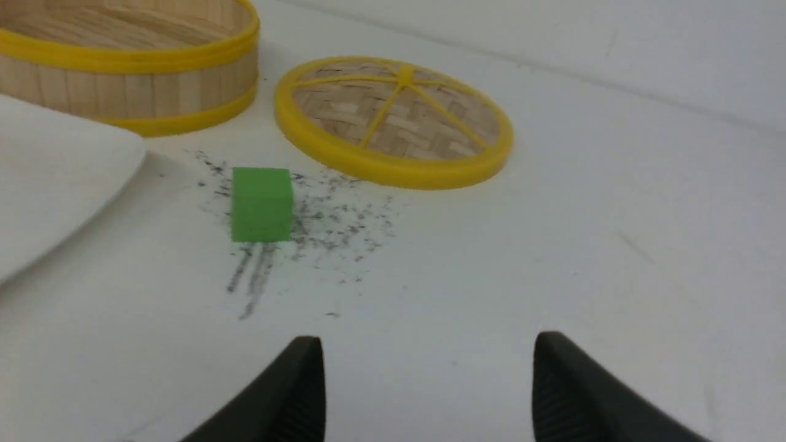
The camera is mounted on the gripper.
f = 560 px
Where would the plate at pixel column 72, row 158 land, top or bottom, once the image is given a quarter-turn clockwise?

top

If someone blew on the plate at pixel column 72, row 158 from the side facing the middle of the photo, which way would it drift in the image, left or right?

left

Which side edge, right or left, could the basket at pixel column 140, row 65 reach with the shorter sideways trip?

left

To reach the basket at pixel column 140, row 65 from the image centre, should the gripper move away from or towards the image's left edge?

towards

